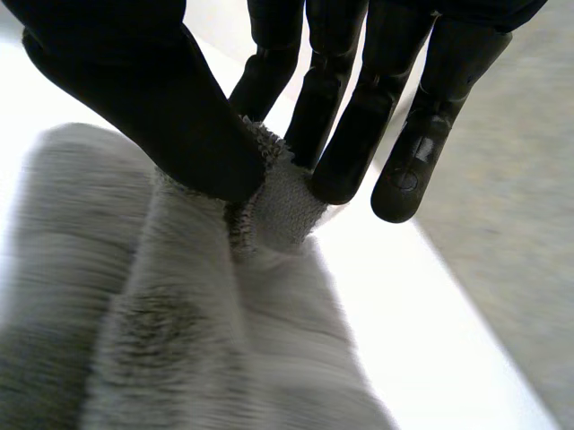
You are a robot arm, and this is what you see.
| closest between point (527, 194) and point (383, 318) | point (383, 318) |
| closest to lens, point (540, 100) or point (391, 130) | point (540, 100) |
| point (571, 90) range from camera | 58.4 cm |
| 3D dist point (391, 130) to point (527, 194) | 33.1 cm |
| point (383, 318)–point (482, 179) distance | 42.9 cm |
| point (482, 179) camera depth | 65.0 cm |
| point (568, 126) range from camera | 57.4 cm |
